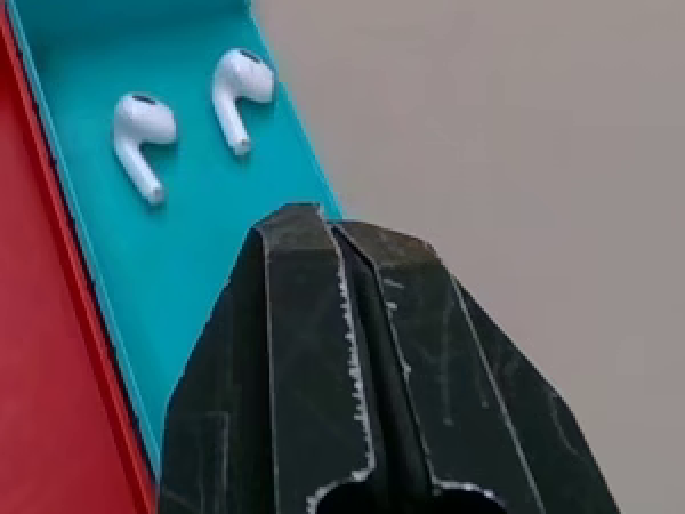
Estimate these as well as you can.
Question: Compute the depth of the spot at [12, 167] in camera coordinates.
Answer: 0.236 metres

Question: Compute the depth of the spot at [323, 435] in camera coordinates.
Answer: 0.061 metres

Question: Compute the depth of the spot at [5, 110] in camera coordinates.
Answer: 0.242 metres

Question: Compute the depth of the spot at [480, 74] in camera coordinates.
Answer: 0.283 metres

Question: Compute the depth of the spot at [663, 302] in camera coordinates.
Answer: 0.262 metres

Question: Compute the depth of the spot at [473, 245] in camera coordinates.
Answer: 0.257 metres

